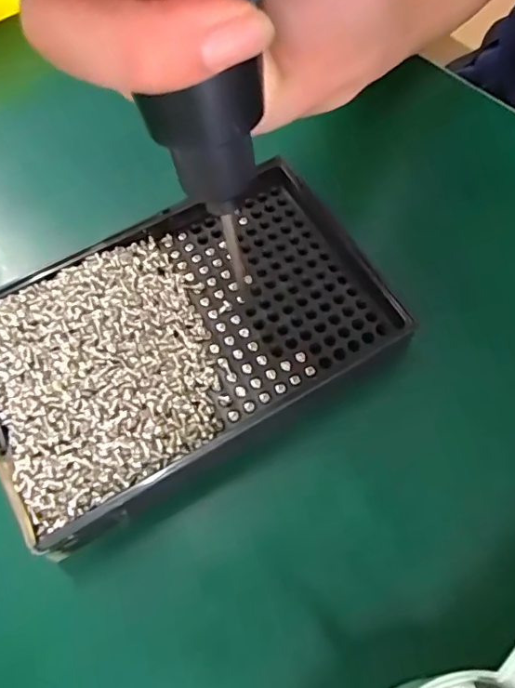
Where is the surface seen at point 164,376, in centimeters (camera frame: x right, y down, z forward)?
(-3.1, 1.0, 17.8)

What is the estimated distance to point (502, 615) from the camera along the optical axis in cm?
16.0

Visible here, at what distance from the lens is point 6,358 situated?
17.7 cm

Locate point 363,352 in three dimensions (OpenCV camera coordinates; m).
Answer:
(0.037, 0.002, 0.187)

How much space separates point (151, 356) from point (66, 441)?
37 millimetres

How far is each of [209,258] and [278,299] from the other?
32 millimetres

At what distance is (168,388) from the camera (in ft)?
0.579

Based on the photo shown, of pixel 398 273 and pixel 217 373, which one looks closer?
pixel 217 373

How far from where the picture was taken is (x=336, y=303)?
0.196 meters

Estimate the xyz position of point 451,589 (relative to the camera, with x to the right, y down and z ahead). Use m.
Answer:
(0.059, 0.074, 0.169)

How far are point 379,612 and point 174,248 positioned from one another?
0.467 feet

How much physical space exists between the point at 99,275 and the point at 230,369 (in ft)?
0.191

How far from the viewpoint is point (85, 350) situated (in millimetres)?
177

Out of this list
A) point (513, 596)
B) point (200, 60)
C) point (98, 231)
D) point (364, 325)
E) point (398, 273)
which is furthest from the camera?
point (98, 231)

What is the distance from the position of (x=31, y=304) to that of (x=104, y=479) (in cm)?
6.8

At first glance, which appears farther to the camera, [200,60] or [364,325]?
[364,325]

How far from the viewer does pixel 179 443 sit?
170 millimetres

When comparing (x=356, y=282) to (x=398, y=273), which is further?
(x=398, y=273)

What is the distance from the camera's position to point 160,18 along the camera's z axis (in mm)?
90

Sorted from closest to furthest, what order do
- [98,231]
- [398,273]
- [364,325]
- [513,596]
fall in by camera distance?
[513,596], [364,325], [398,273], [98,231]

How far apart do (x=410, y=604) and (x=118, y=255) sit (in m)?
0.152

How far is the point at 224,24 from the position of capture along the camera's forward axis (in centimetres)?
9.4

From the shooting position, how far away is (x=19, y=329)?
182 mm
